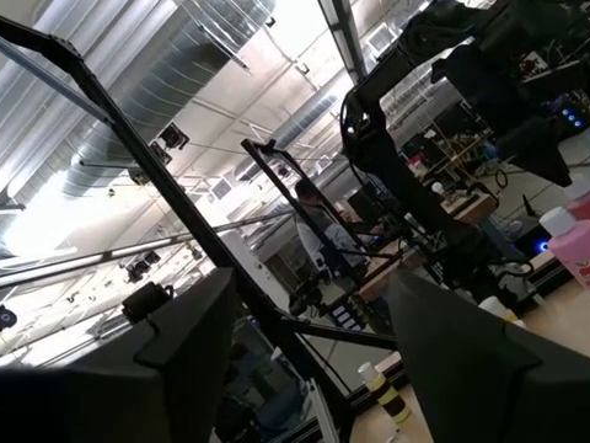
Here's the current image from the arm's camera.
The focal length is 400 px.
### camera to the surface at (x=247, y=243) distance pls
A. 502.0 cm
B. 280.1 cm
A.

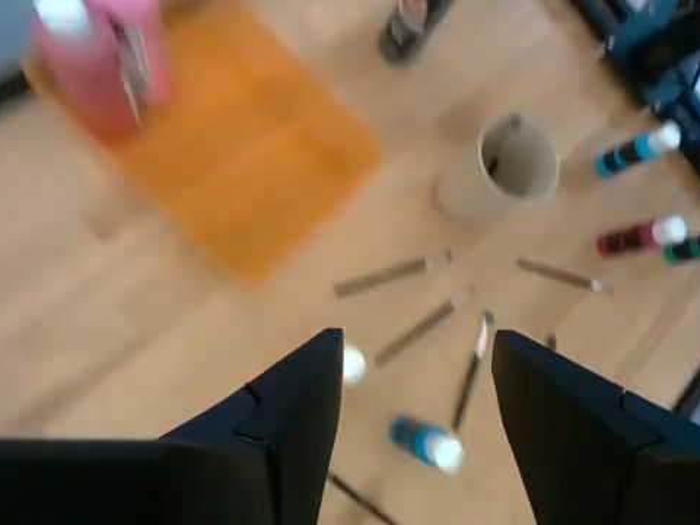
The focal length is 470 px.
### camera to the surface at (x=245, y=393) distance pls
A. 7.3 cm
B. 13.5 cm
A.

